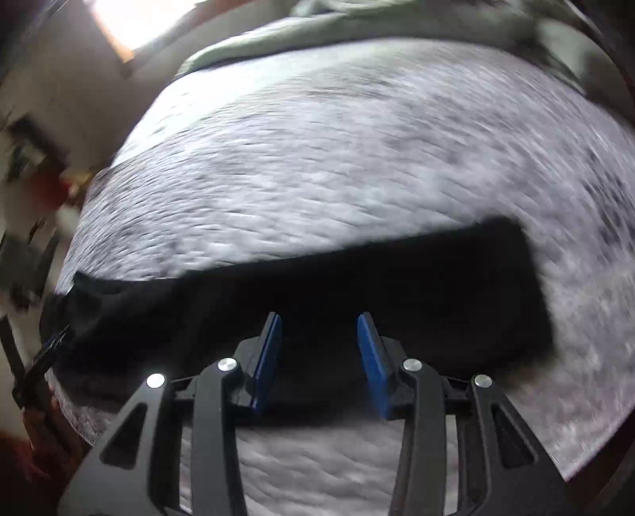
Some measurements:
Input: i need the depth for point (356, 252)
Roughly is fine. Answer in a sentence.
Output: Seen from the camera, point (356, 252) lies at a depth of 206 mm.
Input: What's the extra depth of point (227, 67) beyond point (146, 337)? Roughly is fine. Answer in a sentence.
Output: In this image, point (227, 67) is behind point (146, 337) by roughly 579 mm.
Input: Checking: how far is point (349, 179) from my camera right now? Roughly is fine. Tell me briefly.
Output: The camera sees point (349, 179) at a depth of 247 mm.
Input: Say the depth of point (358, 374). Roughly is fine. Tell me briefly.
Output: The z-distance from the camera to point (358, 374) is 166 mm.
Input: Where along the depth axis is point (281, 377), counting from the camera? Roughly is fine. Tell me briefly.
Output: The range from the camera to point (281, 377) is 177 mm.
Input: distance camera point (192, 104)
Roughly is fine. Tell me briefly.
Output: The photo places point (192, 104) at a depth of 675 mm.
